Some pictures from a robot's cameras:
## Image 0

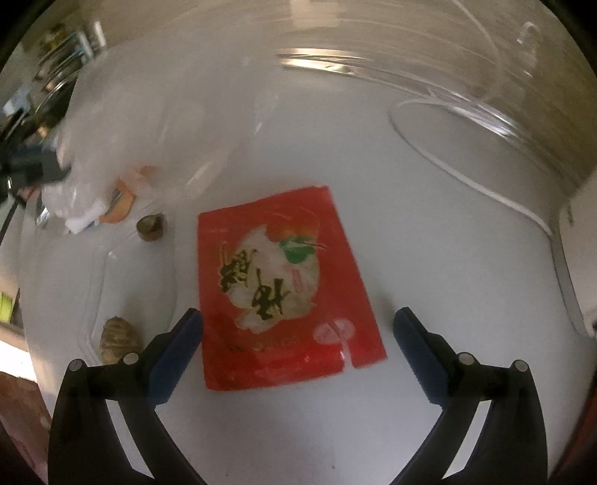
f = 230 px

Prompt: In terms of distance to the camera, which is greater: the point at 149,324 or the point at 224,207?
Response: The point at 224,207.

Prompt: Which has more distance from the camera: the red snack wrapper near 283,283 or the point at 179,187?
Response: The point at 179,187.

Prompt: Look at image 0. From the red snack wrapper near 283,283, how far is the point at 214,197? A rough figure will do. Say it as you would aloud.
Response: Ninety-three millimetres.

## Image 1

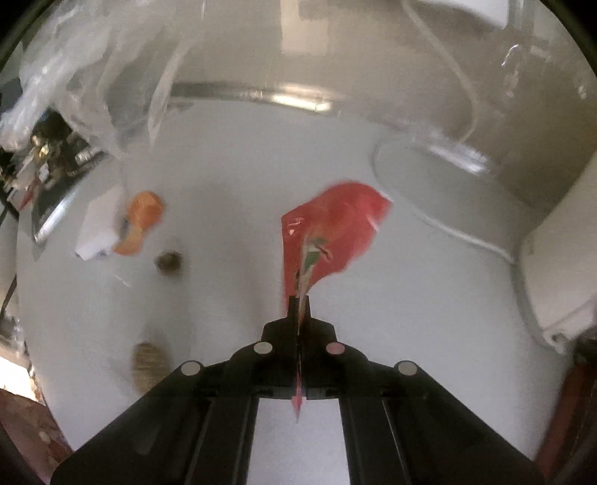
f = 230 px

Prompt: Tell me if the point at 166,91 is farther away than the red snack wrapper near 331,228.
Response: Yes.

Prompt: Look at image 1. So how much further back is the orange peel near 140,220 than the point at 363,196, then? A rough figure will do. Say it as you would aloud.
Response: Eighty-eight millimetres.

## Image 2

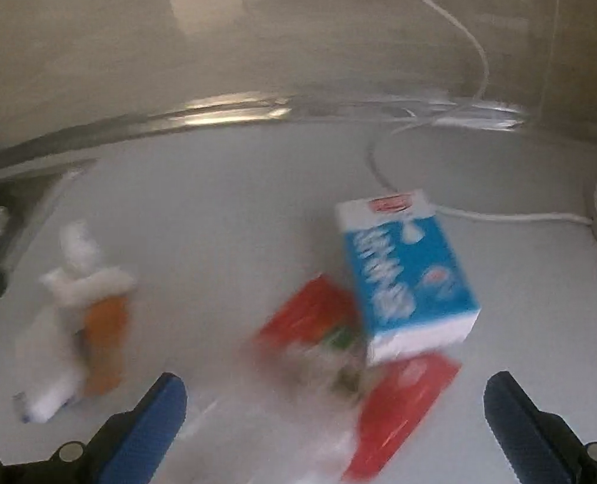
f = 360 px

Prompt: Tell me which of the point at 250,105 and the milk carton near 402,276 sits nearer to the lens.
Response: The milk carton near 402,276.

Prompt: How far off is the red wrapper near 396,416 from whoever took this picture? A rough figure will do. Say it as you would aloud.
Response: One hundred seventy-eight millimetres.

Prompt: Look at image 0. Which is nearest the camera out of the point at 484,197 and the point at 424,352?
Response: The point at 424,352.

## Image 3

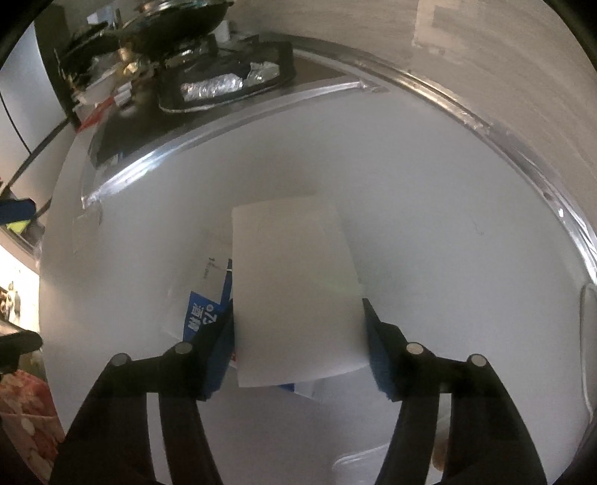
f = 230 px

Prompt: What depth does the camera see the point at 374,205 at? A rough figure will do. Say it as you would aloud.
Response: One hundred sixty-two millimetres.

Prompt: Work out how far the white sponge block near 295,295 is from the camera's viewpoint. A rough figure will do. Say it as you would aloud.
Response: One hundred ten millimetres.

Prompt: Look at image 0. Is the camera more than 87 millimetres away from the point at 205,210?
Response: Yes.

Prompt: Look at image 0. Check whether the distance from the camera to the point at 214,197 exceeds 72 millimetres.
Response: Yes.

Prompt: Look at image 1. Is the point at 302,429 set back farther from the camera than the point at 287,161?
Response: No.

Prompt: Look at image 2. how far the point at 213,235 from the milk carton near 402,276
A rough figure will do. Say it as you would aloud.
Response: One hundred seventy-four millimetres.

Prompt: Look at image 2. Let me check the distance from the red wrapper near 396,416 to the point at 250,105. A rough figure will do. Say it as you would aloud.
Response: Three hundred eighty-four millimetres.

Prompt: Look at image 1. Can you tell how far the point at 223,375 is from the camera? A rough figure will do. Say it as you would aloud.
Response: Sixty-four millimetres.

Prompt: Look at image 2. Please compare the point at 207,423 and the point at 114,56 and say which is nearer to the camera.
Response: The point at 207,423.

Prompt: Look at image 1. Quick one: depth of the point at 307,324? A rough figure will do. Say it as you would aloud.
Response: Ninety-five millimetres.

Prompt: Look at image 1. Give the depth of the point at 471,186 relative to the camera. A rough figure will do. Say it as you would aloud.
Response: Two hundred thirty-eight millimetres.

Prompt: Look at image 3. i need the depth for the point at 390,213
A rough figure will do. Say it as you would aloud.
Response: One hundred fifty-nine millimetres.

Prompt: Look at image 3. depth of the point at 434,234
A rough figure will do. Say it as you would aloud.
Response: One hundred forty-nine millimetres.

